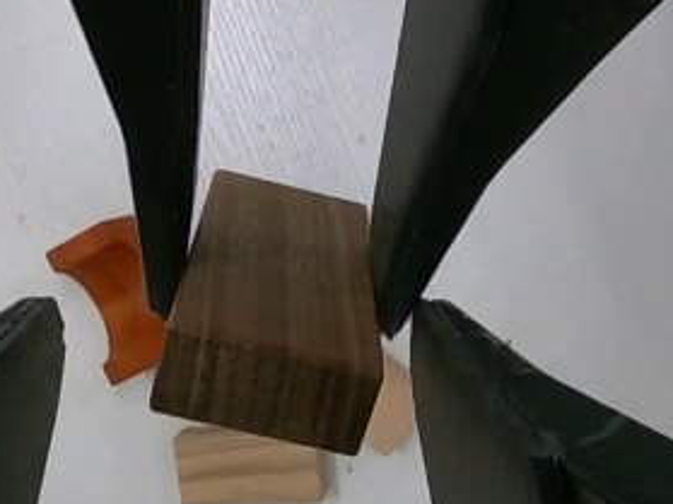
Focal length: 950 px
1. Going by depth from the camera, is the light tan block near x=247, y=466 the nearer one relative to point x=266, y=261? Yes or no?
No
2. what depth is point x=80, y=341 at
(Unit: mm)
399
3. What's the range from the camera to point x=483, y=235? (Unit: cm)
36.6
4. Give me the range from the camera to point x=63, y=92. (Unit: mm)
387
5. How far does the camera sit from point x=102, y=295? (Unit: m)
0.379
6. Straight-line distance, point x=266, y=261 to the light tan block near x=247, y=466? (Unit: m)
0.244
